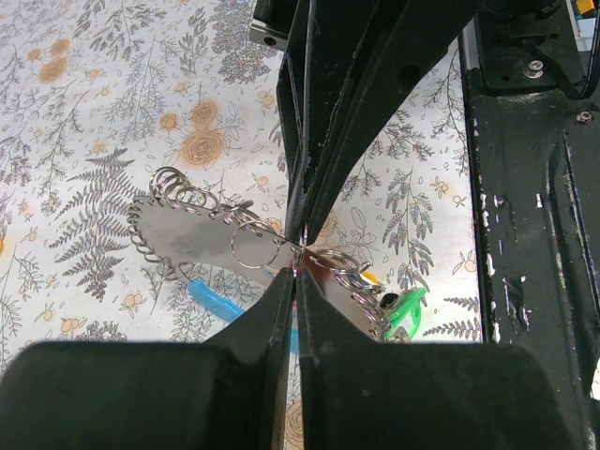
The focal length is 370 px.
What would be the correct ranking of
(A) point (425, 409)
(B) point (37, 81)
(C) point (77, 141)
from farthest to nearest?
(B) point (37, 81), (C) point (77, 141), (A) point (425, 409)

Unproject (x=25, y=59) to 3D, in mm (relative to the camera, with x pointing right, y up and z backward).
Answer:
(-359, 221, -467)

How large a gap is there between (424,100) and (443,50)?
21.7cm

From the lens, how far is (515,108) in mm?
286

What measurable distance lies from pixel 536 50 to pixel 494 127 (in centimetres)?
7.5

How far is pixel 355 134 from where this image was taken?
13.0 centimetres

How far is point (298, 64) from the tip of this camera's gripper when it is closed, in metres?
0.09

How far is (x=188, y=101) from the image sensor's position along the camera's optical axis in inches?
14.65

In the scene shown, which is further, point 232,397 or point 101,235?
point 101,235

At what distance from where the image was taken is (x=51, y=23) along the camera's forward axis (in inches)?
19.14

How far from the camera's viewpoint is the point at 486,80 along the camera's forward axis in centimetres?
29.5

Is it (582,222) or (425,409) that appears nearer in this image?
(425,409)

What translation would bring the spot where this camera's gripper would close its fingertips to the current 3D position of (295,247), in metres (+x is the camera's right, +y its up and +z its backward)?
(0.001, 0.011, -0.012)

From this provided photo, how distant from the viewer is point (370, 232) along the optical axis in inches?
10.87

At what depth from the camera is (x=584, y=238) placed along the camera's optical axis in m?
0.24

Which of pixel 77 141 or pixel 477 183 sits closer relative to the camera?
pixel 477 183

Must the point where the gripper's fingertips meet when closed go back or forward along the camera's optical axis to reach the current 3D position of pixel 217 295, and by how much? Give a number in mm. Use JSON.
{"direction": "forward", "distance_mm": 111}

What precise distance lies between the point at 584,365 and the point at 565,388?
0.72 inches

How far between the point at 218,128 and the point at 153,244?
0.16m

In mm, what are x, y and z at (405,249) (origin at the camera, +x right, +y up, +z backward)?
(75, -15, -265)

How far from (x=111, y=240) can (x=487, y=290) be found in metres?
0.31

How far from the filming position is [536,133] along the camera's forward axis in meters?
0.27

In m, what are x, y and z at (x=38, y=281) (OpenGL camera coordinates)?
(-0.239, -0.047, -0.327)

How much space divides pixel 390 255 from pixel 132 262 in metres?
0.22

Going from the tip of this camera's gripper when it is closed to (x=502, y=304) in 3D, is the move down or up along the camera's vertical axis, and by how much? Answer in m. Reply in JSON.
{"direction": "down", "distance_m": 0.030}

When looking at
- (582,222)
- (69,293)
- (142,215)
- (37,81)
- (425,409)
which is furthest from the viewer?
(37,81)

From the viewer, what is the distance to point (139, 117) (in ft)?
1.24
